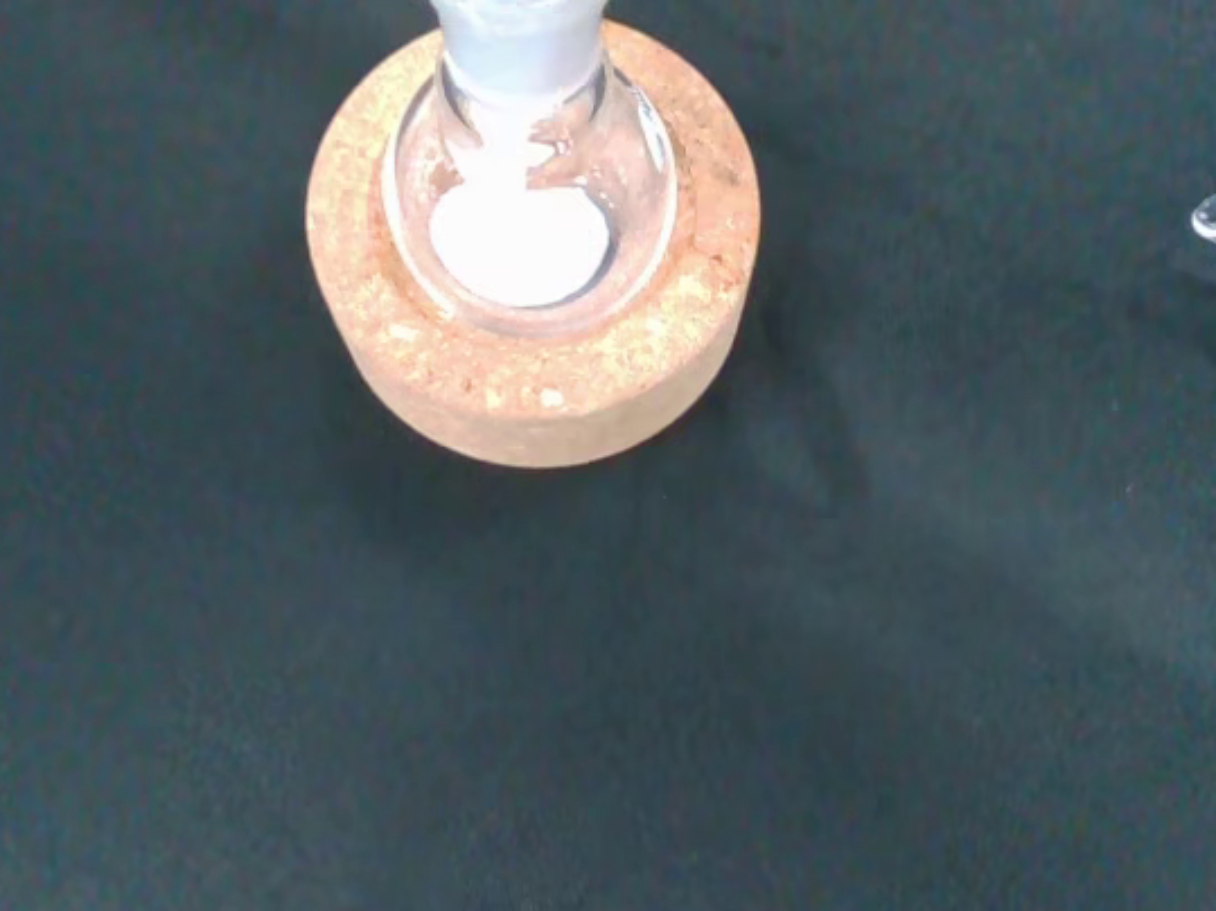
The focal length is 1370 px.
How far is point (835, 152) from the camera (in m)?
0.276
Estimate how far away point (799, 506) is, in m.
0.254
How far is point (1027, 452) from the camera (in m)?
0.258
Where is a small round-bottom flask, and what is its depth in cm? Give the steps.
Position in the image: (531, 190)
Opposite edges: (393, 138), (668, 138)
Size in pixels = 668 - 393 = 275 px
True size ~ 4.7 cm
Depth = focal length * true size / size in pixels = 1370 * 4.7 / 275 = 23.4 cm
